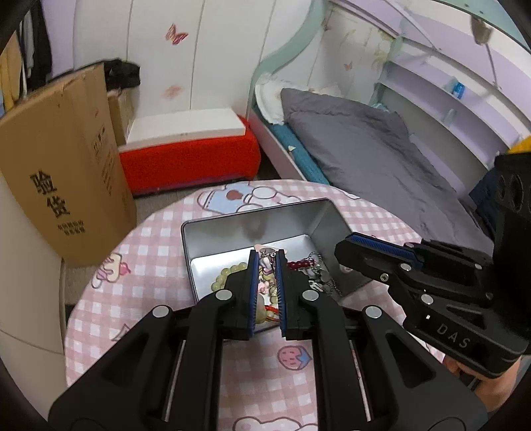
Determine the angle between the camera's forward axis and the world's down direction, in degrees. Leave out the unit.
40
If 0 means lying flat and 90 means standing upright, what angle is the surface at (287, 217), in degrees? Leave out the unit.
89
